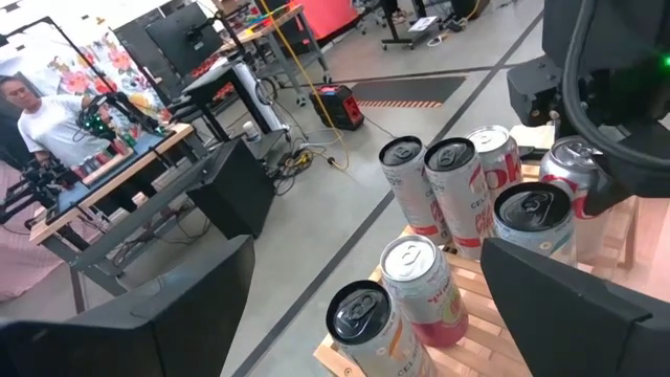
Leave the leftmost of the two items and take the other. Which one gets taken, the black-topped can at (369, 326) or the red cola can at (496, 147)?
the red cola can
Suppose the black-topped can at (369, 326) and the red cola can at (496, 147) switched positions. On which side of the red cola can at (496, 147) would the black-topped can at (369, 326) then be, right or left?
right
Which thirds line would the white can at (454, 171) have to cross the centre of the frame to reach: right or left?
left
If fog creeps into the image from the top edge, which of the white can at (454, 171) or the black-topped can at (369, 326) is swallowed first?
the white can
